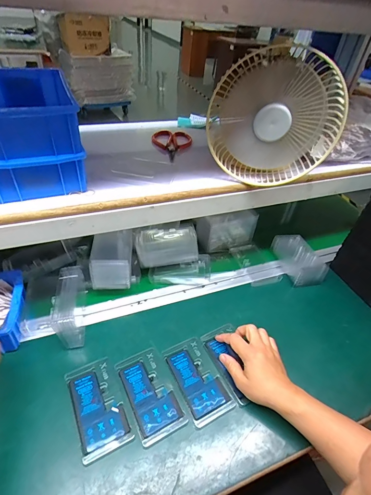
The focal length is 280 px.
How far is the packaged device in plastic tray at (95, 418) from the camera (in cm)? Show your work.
Opposite edges: (79, 368), (110, 453)
Actual size ~ 13.3 cm
Size in the image = sqrt((110 - 79)**2 + (453 - 368)**2) = 90 px
Distance = focal length * actual size / size in the image = 280 * 13.3 / 90 = 41.4 cm
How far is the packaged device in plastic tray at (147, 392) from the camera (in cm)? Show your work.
Opposite edges: (129, 357), (167, 436)
Actual size ~ 13.5 cm
Size in the image = sqrt((167 - 129)**2 + (436 - 357)**2) = 88 px
Distance = focal length * actual size / size in the image = 280 * 13.5 / 88 = 43.0 cm
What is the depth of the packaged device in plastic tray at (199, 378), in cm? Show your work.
Opposite edges: (180, 344), (216, 417)
Actual size ~ 13.4 cm
Size in the image = sqrt((216 - 180)**2 + (417 - 344)**2) = 81 px
Distance = focal length * actual size / size in the image = 280 * 13.4 / 81 = 46.3 cm
